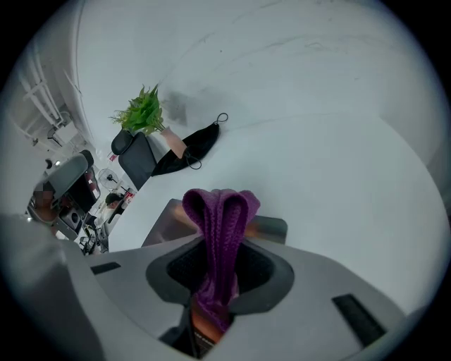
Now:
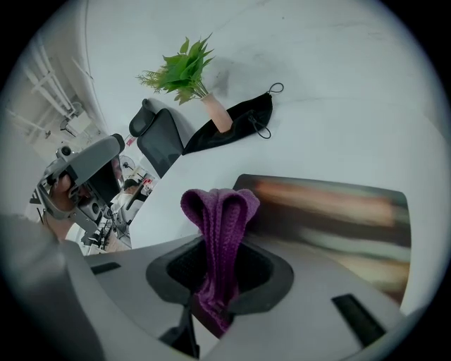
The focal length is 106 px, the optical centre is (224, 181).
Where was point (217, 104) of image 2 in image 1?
[174, 136]
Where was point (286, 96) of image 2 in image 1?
[231, 123]
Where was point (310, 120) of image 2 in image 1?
[235, 149]
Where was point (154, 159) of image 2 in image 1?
[134, 175]
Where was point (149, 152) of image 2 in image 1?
[129, 169]
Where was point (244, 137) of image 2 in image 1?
[189, 165]
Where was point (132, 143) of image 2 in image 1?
[114, 159]
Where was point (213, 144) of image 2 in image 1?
[171, 170]
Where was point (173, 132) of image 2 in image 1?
[148, 153]
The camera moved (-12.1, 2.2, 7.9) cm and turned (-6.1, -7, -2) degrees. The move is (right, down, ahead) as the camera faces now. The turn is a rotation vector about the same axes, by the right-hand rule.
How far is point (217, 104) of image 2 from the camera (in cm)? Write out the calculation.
In image 1: (174, 136)
Lens distortion: too large to triangulate
Depth ≈ 28.9 cm
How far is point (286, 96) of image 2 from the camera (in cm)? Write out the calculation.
In image 1: (231, 123)
Lens distortion: too large to triangulate
Depth ≈ 26.2 cm
